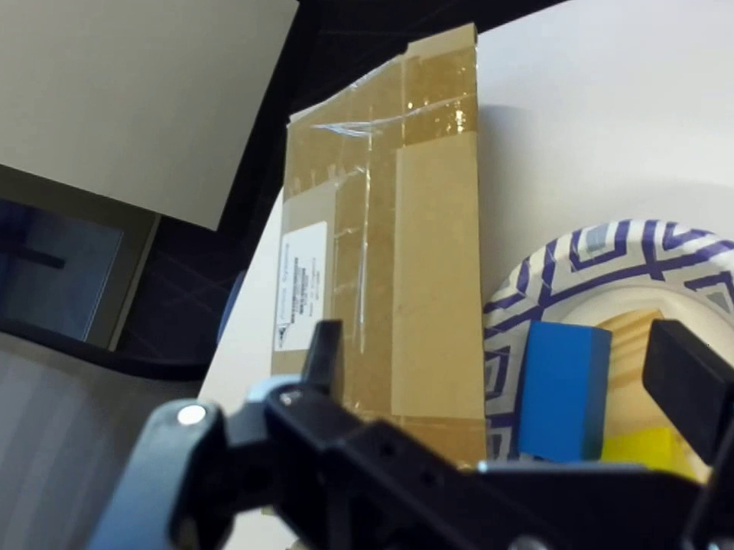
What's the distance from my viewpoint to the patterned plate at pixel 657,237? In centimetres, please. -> about 23.9 cm
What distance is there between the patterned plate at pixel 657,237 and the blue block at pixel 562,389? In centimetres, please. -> about 8.0 cm
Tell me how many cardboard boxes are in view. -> One cardboard box.
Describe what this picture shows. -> A dark gripper is over a white table holding a taped brown cardboard box and a patterned plate with blue, yellow and wood-coloured blocks on it.
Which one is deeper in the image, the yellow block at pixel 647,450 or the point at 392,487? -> the yellow block at pixel 647,450
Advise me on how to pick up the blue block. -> Grip it firmly by two opposite sides and lift it straight up so it doesn't knock the things beside it.
